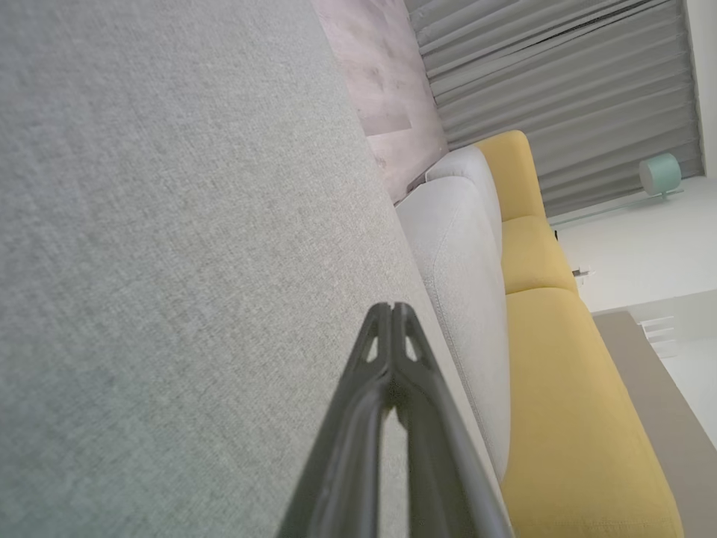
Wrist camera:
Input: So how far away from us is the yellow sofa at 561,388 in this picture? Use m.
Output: Around 1.008 m
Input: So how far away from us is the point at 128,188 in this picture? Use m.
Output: Around 0.130 m
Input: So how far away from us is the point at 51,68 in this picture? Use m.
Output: Around 0.118 m
